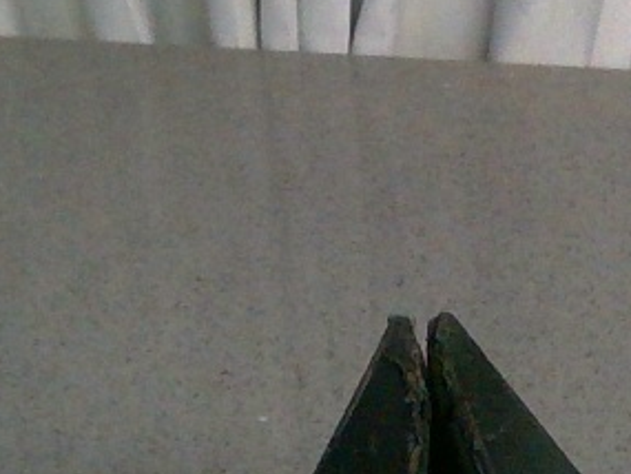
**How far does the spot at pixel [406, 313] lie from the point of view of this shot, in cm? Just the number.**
42.4

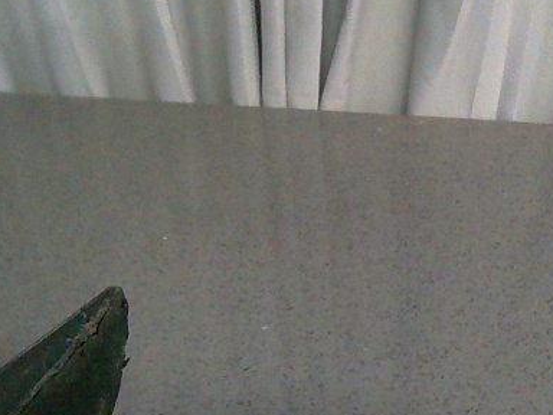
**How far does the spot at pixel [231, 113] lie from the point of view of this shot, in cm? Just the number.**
67.8

